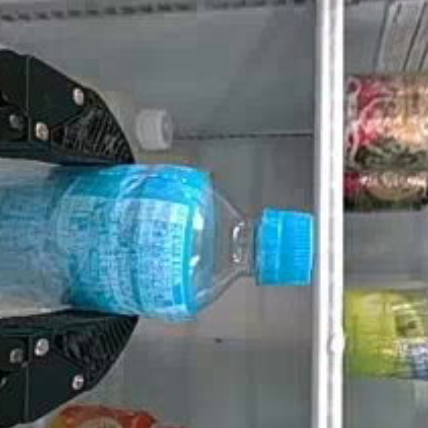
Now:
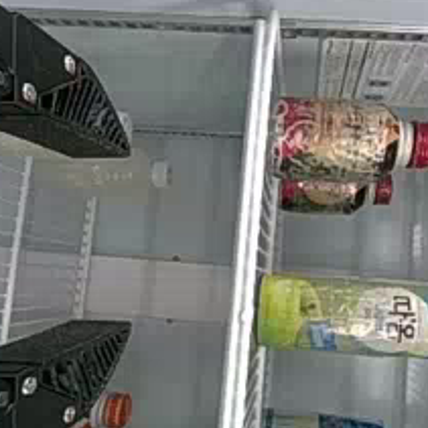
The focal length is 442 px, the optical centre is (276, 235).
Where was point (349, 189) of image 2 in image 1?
[420, 182]
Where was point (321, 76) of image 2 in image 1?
[381, 53]
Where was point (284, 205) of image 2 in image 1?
[344, 206]
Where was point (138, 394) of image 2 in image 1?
[190, 423]
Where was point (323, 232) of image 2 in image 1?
[380, 233]
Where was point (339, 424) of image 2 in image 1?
out of view
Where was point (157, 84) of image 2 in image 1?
[192, 80]
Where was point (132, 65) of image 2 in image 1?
[166, 60]
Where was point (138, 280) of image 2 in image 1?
hidden
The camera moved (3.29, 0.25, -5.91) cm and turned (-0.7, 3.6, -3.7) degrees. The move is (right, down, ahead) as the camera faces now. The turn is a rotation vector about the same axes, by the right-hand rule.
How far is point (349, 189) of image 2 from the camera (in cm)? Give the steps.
Match in image 1: (420, 182)
Lens distortion: small
Corrected for the turn = (420, 182) rotated by (0.7, -3.6, 3.7) degrees = (393, 186)
Disparity in x = 393 − 349 = 44 px
Pixels from centre = 393 − 276 = 117 px
Depth = (focal length × move right − pixels from centre × move ahead) ÷ disparity = (442 × 3.29 − 117 × (-5.91)) ÷ 44 = (1454.18 − (-691.47)) ÷ 44 = 2145.65 ÷ 44 = 48.8 cm
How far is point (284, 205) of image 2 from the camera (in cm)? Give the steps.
Match in image 1: (344, 206)
Lens distortion: small
Corrected for the turn = (344, 206) rotated by (0.7, -3.6, 3.7) degrees = (318, 204)
Disparity in x = 318 − 284 = 34 px
Pixels from centre = 318 − 276 = 42 px
Depth = (focal length × move right − pixels from centre × move ahead) ÷ disparity = (442 × 3.29 − 42 × (-5.91)) ÷ 34 = (1454.18 − (-248.22)) ÷ 34 = 1702.4 ÷ 34 = 50.1 cm
